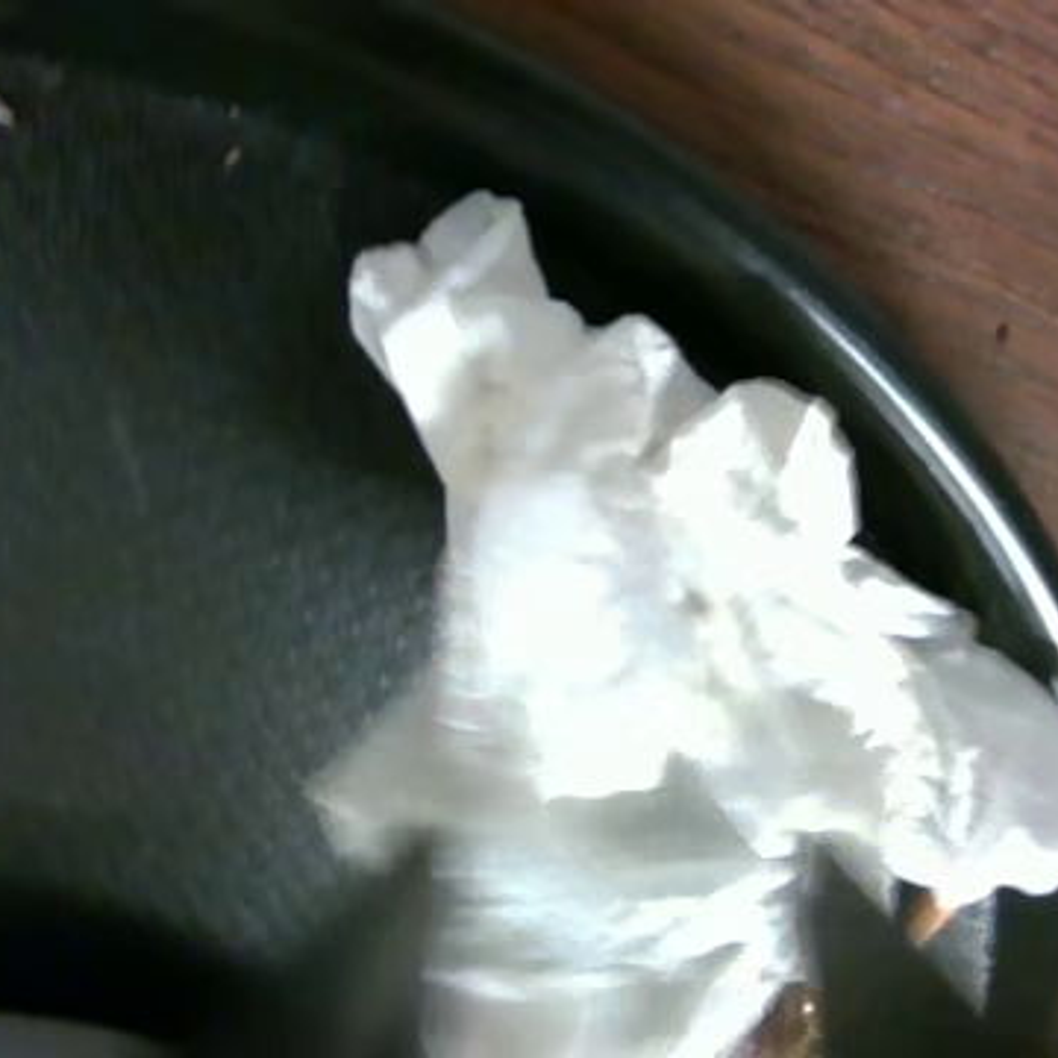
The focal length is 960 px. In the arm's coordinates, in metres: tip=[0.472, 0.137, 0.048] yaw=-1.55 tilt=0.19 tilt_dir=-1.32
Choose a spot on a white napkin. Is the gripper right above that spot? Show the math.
White napkin: at (709, 700)
Spot straight below the gripper: (603, 850)
Offset right in the image ≈ 0.013 m
Offset up in the image ≈ 0.013 m
Image right, in the arm's axes = (cos(yaw), sin(yaw)) = (cos(-1.55), sin(-1.55)) = (0.021, -1.000)
Image up, in the arm's axes = (-sin(yaw), cos(yaw)) = (1.000, 0.021)
Move = offset right × image right + offset up × image up = 0.013 × (0.021, -1.000) + 0.013 × (1.000, 0.021) = (0.013, -0.013) m
Target = tip + move = (0.472, 0.137) + (0.013, -0.013) = (0.485, 0.124) m
Distance to move = √(0.013² + (-0.013)²) = 0.018 m
Lined up (within 0.02 m)? 0.018 < 0.02, so yes
